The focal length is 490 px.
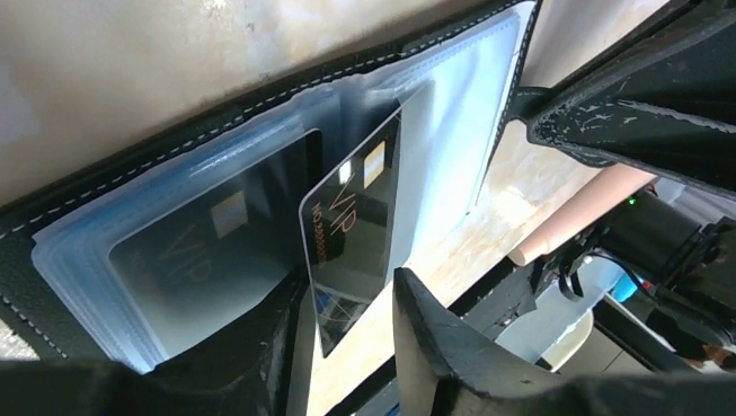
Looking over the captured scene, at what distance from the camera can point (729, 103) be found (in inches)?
5.97

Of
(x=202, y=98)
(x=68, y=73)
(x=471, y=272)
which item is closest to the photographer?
(x=68, y=73)

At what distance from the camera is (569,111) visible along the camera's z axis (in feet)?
0.587

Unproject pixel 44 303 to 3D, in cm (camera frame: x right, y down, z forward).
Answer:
(-6.2, 1.8, 9.0)

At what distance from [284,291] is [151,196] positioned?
39 millimetres

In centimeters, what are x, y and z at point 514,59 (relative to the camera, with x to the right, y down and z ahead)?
(4.5, -4.6, 15.3)

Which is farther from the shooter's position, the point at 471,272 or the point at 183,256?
the point at 471,272

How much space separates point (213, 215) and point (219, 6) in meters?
0.043

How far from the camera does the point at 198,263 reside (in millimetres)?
111

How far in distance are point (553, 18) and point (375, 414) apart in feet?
0.923

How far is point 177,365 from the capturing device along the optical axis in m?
0.073

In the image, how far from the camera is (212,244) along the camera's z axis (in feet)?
0.364

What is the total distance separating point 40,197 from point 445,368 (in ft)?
0.245

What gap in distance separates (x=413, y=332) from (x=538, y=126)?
124 mm

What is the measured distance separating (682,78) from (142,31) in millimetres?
154

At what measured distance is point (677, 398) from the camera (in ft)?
0.106

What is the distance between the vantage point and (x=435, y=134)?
0.147m

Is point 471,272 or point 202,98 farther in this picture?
point 471,272

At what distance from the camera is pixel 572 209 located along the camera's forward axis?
351 millimetres

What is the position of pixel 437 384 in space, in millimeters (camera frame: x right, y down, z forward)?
(9, 24, 66)

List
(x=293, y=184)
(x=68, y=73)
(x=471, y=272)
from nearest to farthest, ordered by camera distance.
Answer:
1. (x=68, y=73)
2. (x=293, y=184)
3. (x=471, y=272)

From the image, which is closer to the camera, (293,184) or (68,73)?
(68,73)

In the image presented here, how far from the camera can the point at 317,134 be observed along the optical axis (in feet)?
0.379
